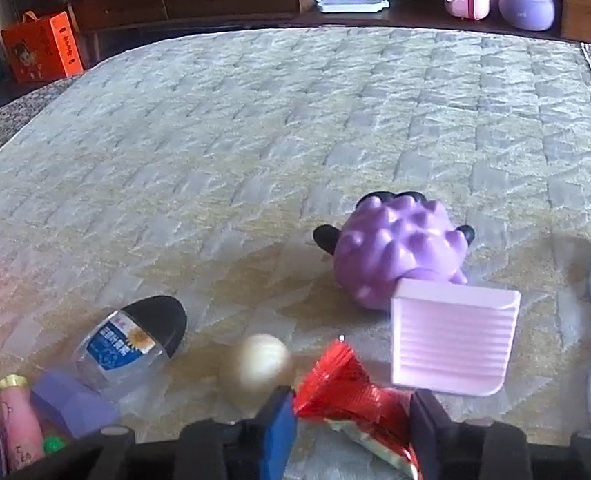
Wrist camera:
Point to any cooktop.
No cooktop in view, so I can't say.
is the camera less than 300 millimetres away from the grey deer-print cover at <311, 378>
I'd need a view that shows the grey deer-print cover, and this one doesn't.
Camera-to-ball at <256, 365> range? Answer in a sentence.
The picture puts the ball at <256, 365> at a depth of 174 millimetres.
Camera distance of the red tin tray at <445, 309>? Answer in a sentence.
The camera can't see the red tin tray from here.
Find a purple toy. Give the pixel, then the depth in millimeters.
<401, 257>, 179 millimetres
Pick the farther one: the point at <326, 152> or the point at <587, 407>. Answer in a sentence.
In terms of distance to the camera, between the point at <326, 152> and the point at <587, 407> the larger belongs to the point at <326, 152>.
